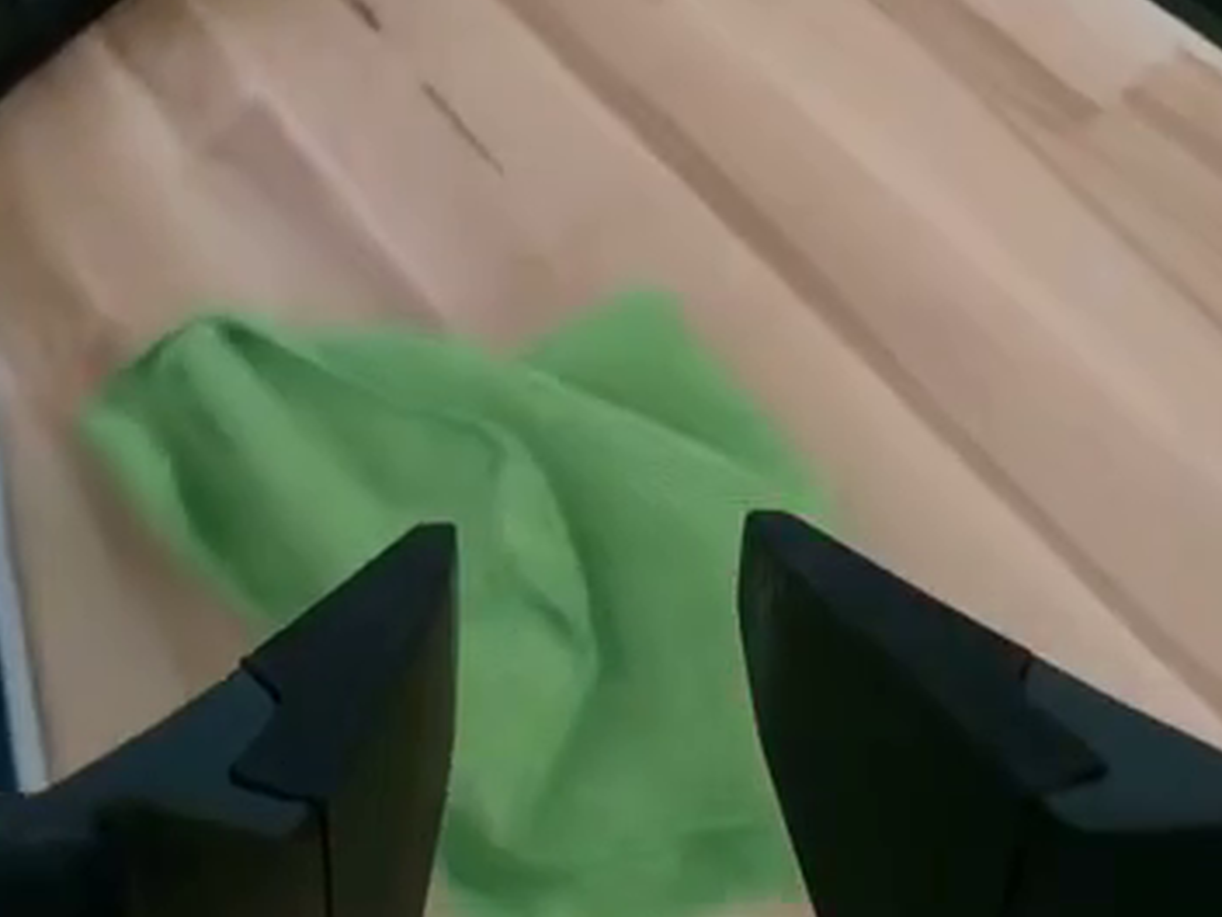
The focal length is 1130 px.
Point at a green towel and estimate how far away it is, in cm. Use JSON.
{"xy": [289, 442], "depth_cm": 31.2}
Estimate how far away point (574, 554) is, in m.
0.278
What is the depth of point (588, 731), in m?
0.275
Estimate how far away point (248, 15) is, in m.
0.429
